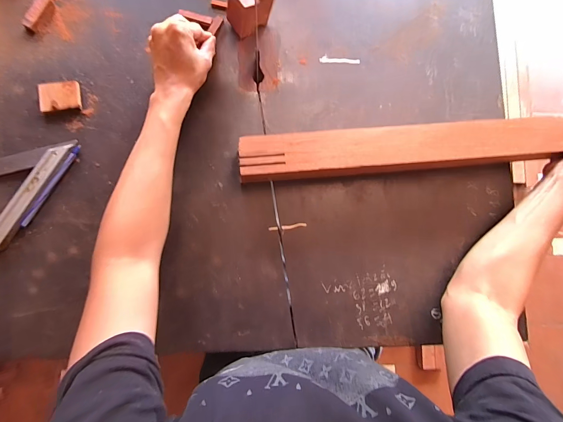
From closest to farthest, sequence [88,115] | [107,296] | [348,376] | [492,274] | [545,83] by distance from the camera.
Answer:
[107,296] → [348,376] → [492,274] → [88,115] → [545,83]

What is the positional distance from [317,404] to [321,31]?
20.72 inches

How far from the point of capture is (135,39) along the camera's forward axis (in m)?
0.47

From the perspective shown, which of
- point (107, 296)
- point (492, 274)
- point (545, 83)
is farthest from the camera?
point (545, 83)

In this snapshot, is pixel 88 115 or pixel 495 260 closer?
pixel 495 260

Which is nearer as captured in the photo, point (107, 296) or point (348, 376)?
point (107, 296)

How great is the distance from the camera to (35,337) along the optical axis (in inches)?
17.11

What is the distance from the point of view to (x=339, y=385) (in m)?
0.34

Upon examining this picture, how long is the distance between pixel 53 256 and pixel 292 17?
526 millimetres

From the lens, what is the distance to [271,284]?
0.45 meters

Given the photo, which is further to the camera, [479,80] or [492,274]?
[479,80]

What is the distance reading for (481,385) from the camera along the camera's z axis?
0.30 metres

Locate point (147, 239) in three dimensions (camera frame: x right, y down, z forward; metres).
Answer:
(-0.162, 0.035, 0.360)

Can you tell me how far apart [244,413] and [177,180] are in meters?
0.32

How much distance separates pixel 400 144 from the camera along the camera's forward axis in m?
0.43

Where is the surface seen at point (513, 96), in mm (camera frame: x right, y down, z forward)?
(1004, -494, 1293)

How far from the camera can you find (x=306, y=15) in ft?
1.64

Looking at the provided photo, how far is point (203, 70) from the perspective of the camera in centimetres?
43.7

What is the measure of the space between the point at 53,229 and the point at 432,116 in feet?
2.01

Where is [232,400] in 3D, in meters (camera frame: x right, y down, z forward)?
(-0.045, 0.174, 0.275)

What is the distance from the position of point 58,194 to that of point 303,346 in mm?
426

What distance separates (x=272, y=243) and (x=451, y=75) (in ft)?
1.35

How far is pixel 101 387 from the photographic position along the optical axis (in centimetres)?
24.0
